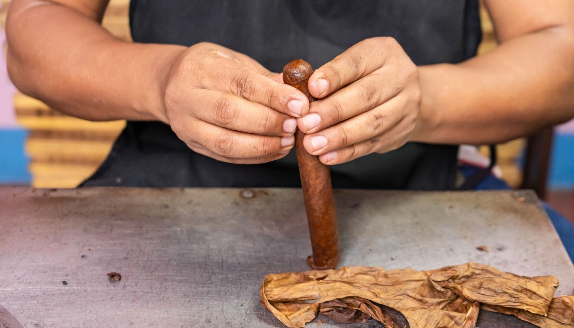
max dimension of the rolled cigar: 14.5cm
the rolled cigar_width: 1.9cm
